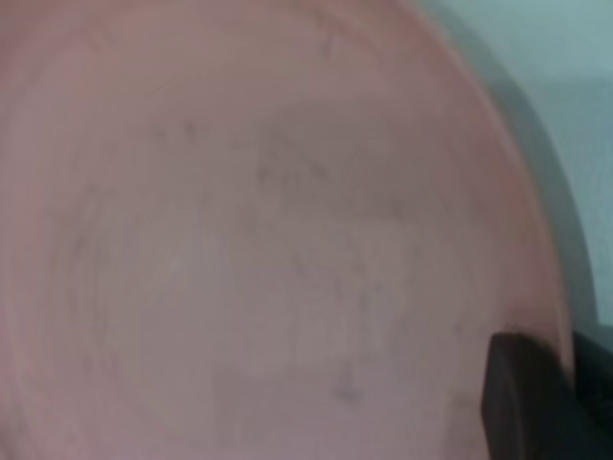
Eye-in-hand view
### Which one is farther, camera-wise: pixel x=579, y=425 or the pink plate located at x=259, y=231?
The pink plate located at x=259, y=231.

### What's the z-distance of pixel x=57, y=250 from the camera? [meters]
0.184 meters.

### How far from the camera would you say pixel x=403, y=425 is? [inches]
5.3 inches.

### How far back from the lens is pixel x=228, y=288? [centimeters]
15.7 centimeters.

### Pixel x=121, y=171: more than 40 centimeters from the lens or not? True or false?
False.

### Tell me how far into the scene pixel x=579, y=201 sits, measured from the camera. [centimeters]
12.0 centimeters.

